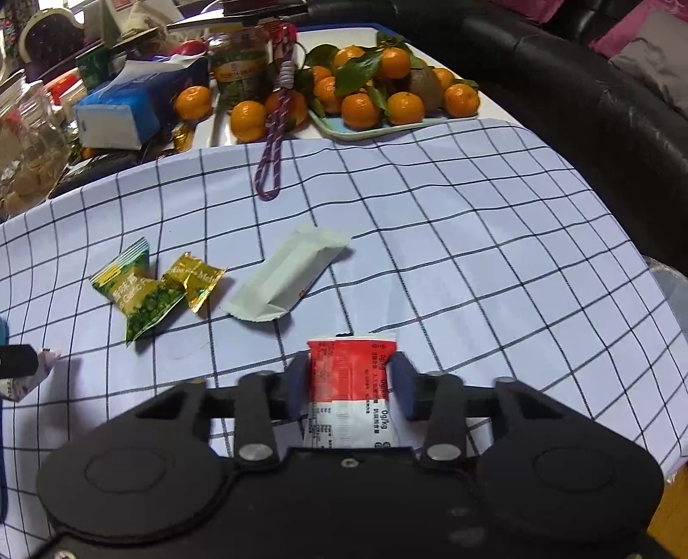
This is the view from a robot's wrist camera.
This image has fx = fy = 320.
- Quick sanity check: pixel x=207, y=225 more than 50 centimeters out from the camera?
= no
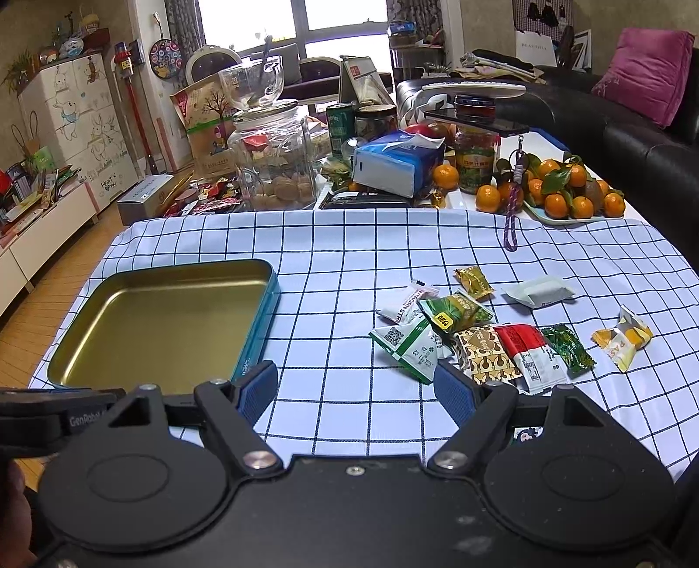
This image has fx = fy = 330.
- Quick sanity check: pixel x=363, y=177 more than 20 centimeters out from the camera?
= yes
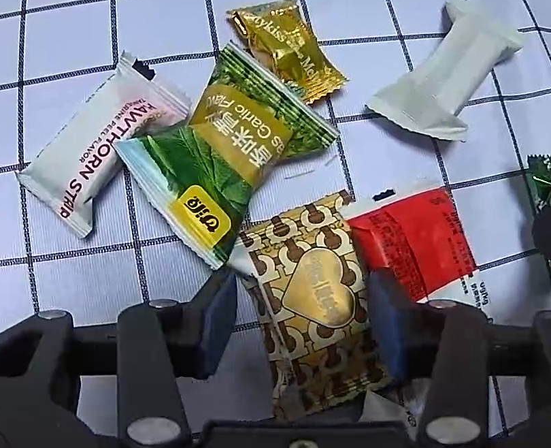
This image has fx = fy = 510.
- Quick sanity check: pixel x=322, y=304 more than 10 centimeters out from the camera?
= yes
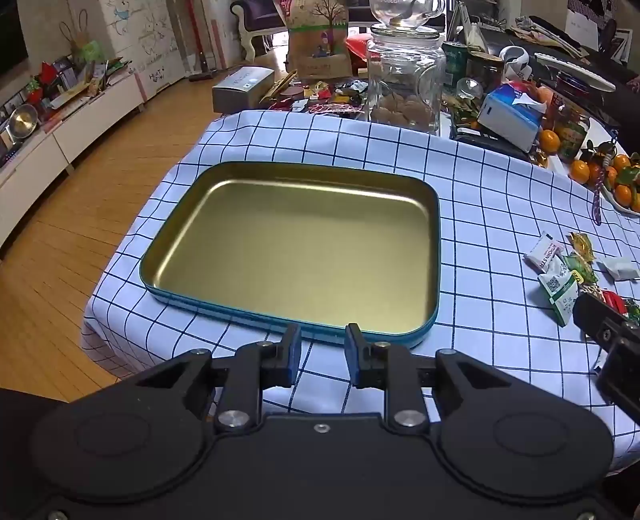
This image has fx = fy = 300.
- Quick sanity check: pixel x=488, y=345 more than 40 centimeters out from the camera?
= no
